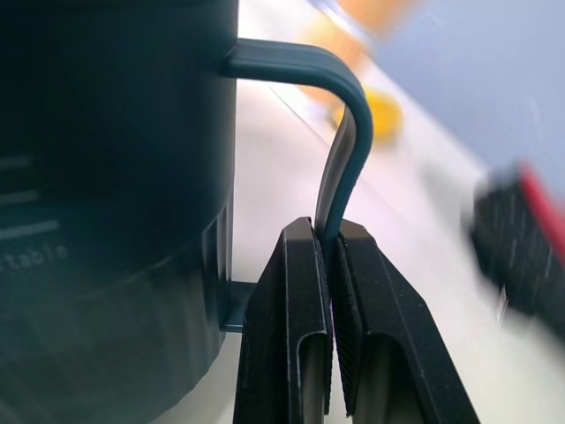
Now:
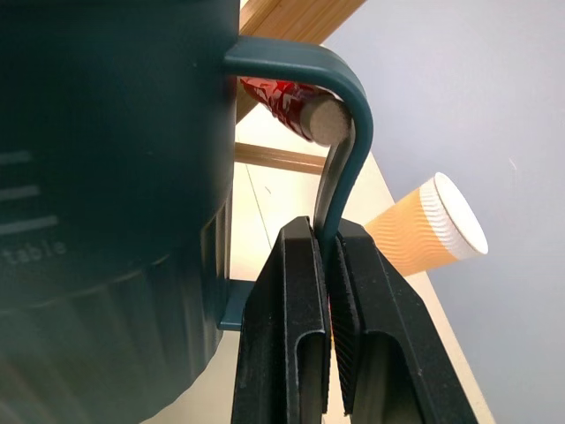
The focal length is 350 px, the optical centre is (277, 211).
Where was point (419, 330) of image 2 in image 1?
on the gripper
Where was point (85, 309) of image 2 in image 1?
on the gripper
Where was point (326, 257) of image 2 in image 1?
on the gripper
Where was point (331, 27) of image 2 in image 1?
out of view
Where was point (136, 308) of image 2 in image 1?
on the gripper
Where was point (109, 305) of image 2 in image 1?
on the gripper
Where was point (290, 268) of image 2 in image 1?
on the gripper
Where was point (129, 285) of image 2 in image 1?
on the gripper
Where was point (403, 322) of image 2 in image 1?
on the gripper
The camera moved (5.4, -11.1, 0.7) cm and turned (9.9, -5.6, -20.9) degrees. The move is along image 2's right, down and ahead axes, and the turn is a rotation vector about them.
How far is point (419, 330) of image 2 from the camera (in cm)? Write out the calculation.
Match in image 1: it moves with the camera, so can't triangulate
Estimated depth ≈ 6.0 cm
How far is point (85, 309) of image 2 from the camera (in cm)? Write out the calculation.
Match in image 1: it moves with the camera, so can't triangulate
Estimated depth ≈ 6.9 cm
